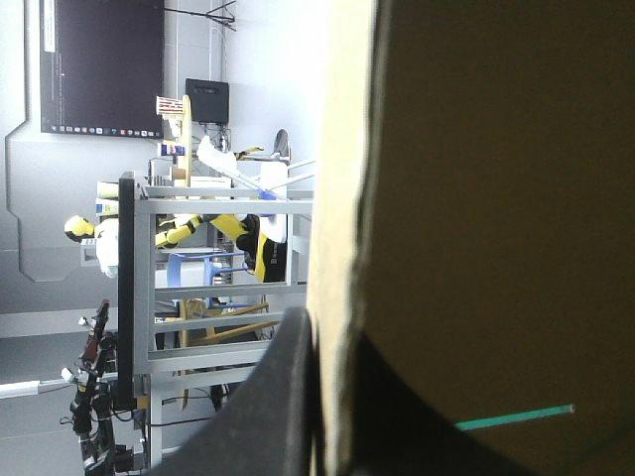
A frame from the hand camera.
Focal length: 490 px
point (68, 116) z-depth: 5008 mm
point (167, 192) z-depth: 2218 mm
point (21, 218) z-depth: 5146 mm
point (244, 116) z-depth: 4735 mm
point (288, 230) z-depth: 2887 mm
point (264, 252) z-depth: 3456 mm
